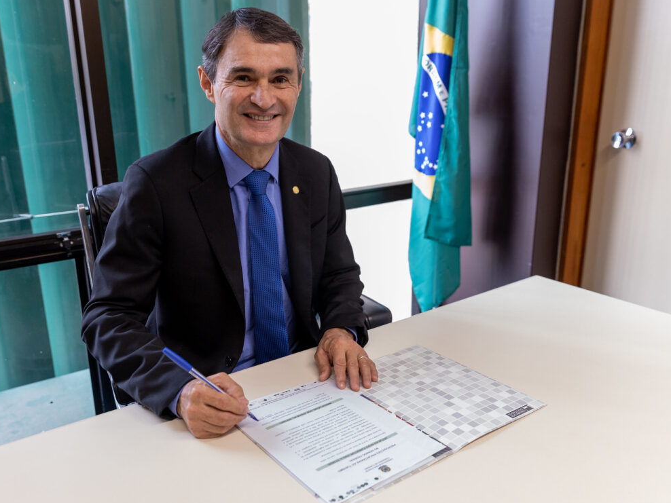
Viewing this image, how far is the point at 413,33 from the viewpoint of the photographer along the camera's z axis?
2880 mm

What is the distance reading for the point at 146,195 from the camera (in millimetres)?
1310

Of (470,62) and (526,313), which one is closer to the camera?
(526,313)

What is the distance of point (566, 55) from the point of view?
2.39 meters

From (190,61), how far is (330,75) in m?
0.68

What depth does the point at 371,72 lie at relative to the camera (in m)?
2.81

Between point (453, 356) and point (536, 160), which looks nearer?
point (453, 356)

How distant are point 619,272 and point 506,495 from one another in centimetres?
203

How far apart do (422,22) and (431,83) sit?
497mm

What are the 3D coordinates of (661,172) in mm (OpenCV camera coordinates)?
(1300, -316, 2347)

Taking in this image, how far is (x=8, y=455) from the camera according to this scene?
0.92 m

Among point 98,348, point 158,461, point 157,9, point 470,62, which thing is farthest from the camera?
point 470,62

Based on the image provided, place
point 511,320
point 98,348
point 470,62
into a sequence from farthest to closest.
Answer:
point 470,62 > point 511,320 > point 98,348

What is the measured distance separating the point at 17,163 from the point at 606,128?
230 centimetres

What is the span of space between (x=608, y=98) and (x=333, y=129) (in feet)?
3.89

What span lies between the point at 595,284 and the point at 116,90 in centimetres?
217

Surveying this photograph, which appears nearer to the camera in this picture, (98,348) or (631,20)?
(98,348)

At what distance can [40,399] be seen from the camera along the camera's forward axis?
7.60ft

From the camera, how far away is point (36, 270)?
84.4 inches

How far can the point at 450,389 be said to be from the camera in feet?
3.63

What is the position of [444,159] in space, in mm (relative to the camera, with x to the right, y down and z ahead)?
(459, -386, 2478)

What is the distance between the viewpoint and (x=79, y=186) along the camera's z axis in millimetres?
2133

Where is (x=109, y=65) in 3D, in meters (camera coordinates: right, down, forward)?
(-0.79, -0.65, 2.06)
